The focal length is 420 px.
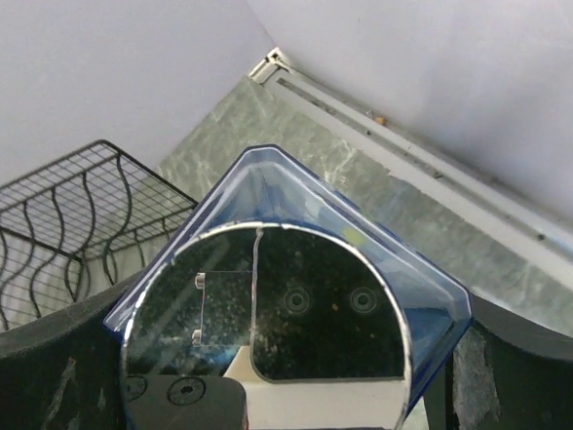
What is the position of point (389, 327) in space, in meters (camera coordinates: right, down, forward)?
(0.021, 0.023, 0.086)

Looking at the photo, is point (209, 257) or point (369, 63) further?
point (369, 63)

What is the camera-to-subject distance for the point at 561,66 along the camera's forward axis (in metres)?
0.209

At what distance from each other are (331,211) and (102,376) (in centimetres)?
6.3

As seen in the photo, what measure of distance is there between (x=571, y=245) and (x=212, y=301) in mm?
310

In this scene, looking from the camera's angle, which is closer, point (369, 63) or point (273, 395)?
point (273, 395)

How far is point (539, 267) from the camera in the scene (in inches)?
11.30

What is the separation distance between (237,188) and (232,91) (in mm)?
478

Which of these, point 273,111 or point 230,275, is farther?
point 273,111

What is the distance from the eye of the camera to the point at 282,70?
0.547 m

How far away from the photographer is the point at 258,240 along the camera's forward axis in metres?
0.092

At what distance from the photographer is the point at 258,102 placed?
0.518 m

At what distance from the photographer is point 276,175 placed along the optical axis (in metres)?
0.106

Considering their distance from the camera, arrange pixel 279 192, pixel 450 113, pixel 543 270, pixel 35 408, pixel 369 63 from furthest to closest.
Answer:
pixel 369 63, pixel 450 113, pixel 543 270, pixel 279 192, pixel 35 408

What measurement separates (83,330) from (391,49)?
312 mm

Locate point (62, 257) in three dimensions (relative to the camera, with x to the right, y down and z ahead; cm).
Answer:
(-28.2, 5.4, 54.8)

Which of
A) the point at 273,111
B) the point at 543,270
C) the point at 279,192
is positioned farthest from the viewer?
the point at 273,111

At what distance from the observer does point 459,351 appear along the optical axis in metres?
0.094

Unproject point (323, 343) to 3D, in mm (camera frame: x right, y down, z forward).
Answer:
(8, 26, 86)

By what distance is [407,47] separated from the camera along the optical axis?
31.0 cm

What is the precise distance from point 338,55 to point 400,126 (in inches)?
3.72

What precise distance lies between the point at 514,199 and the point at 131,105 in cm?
41.6

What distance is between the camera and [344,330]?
3.40 inches
